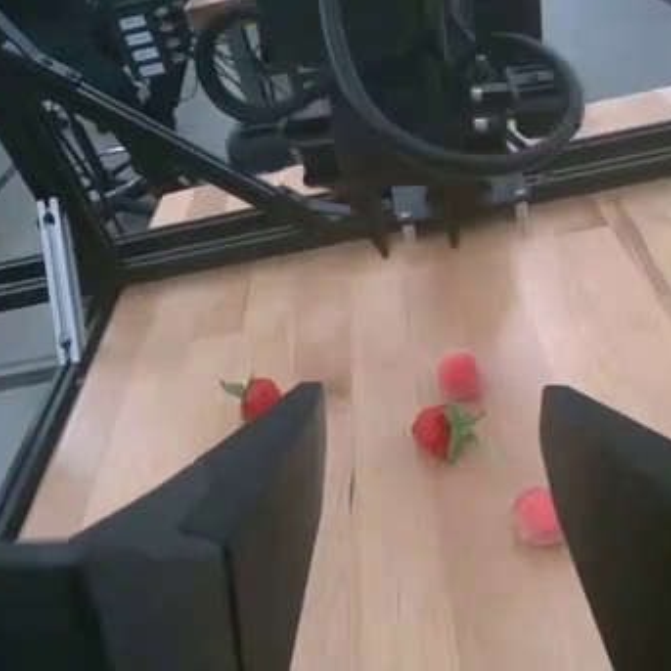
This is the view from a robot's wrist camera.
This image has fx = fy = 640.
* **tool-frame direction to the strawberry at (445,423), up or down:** down
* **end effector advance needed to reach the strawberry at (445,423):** 251 millimetres
